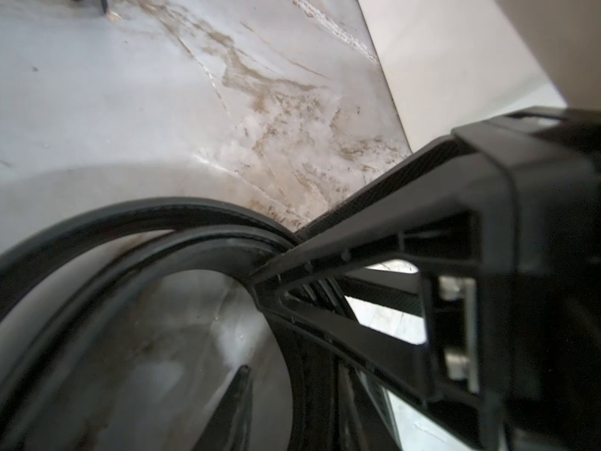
Question: need distance the spot at pixel <132, 312> to the spot at pixel <351, 391>
[cm]
Answer: 7.9

Question: the camera and the spot at pixel <119, 73> less than 4.2 cm apart? True or false?
Answer: False.

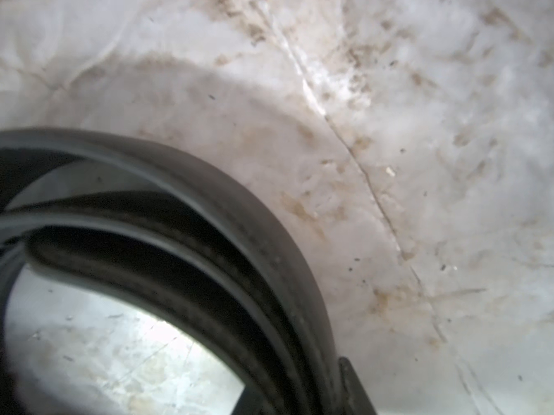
Question: need distance the spot at pixel <417, 325> to the spot at pixel <196, 47>
[cm]
Answer: 10.7

Question: the camera and the spot at pixel <222, 59> less than 20 cm apart? True or false?
Answer: True.

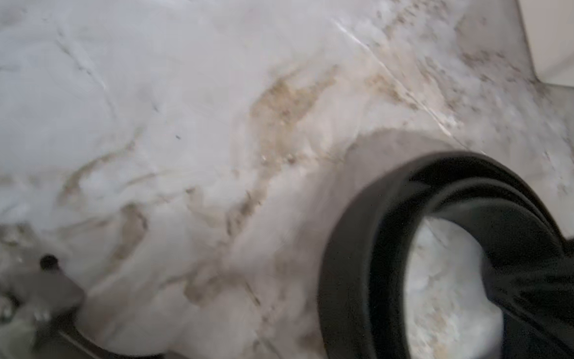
Question: need distance the spot at pixel <270, 188> to the spot at pixel <553, 324>
[cm]
Answer: 14.1

Question: the camera and the spot at pixel <553, 324> less than 7 cm apart? True or false?
Answer: False.

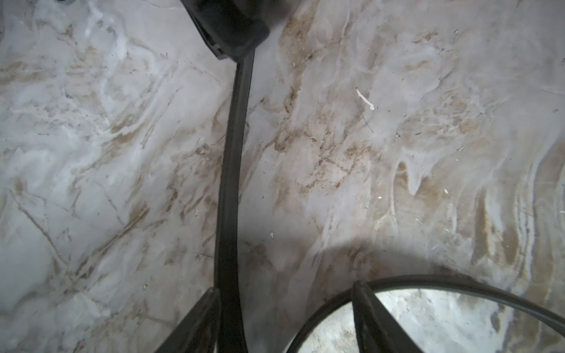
Question: need distance the spot at pixel <110, 53> to the spot at pixel <67, 52>
[cm]
Answer: 4.6

Question: the camera and the spot at pixel <364, 236> less than 20 cm apart? True or false?
Answer: True.

